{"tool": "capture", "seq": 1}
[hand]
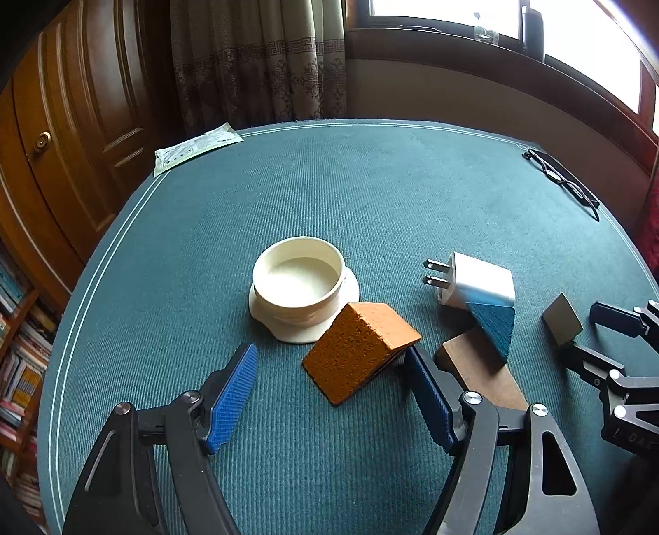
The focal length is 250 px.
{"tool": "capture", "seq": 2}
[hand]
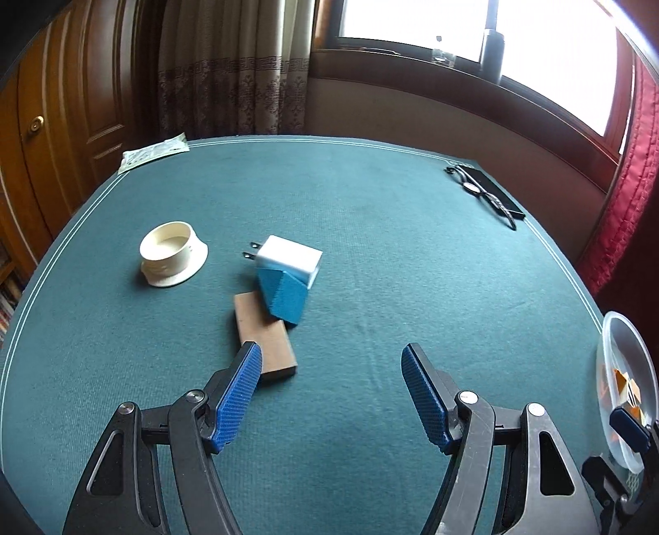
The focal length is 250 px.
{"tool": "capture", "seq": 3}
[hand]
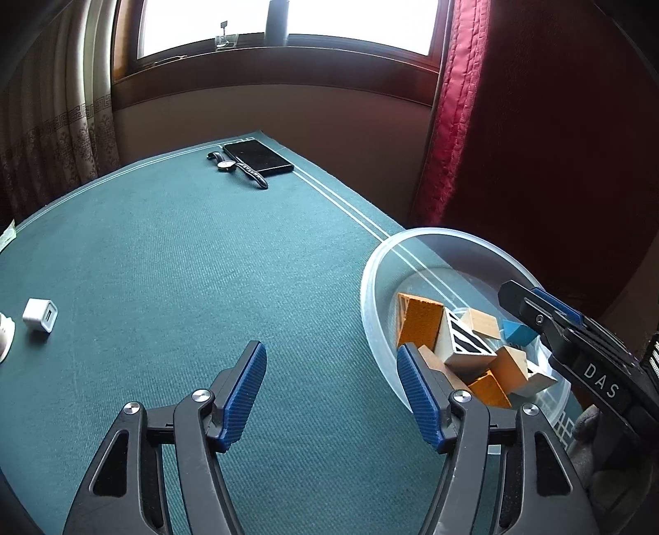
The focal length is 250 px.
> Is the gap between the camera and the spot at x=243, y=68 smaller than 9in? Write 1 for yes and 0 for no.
0
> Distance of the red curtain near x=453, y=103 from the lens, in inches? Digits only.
15.7
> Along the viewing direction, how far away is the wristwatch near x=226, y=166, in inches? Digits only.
13.8
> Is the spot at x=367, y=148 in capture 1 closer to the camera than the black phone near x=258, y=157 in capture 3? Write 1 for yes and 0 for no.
1
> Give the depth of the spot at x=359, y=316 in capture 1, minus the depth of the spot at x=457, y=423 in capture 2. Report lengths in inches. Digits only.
1.6
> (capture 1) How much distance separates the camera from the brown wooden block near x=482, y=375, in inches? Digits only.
3.9
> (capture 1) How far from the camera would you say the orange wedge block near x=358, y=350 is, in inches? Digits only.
4.1
